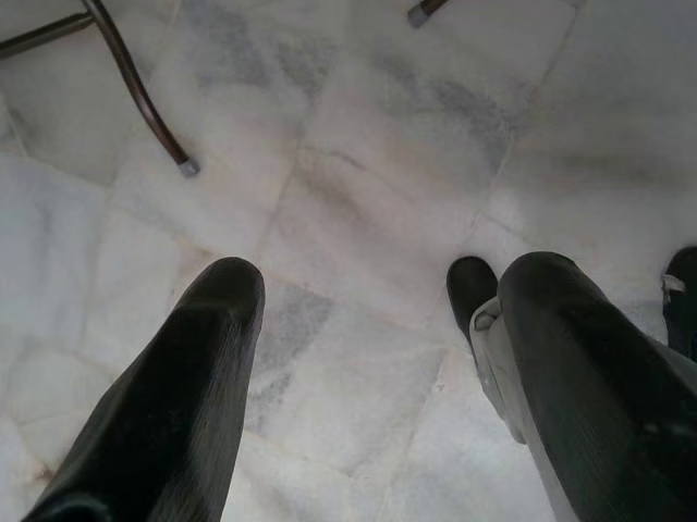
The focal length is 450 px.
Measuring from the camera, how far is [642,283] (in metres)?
0.569

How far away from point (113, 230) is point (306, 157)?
317 mm

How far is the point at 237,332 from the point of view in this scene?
78 millimetres

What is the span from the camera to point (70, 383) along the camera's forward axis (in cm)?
69.7

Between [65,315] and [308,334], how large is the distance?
1.287ft

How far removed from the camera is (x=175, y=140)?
602 millimetres

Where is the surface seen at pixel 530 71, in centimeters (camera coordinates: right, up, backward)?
(23.1, 24.5, -57.2)

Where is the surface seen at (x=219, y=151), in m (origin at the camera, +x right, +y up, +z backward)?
(-0.190, 0.155, -0.635)

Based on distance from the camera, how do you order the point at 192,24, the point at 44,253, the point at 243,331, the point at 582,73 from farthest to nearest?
the point at 44,253, the point at 192,24, the point at 582,73, the point at 243,331

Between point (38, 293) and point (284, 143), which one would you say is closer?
point (284, 143)

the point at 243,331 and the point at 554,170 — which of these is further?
the point at 554,170

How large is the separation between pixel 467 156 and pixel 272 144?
268mm

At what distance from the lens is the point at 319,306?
62.6 centimetres

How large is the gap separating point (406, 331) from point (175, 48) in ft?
1.705

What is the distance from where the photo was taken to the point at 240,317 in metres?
0.081

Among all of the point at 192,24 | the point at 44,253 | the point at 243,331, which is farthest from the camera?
the point at 44,253

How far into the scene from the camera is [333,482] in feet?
2.083

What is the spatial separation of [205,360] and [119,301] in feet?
2.278

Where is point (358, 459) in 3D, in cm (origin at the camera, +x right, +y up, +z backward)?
(0.9, -28.3, -62.8)

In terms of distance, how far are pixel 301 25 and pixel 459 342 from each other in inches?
19.05

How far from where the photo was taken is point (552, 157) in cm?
57.5

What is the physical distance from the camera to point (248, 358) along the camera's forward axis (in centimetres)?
8.9

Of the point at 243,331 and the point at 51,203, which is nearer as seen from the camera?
the point at 243,331
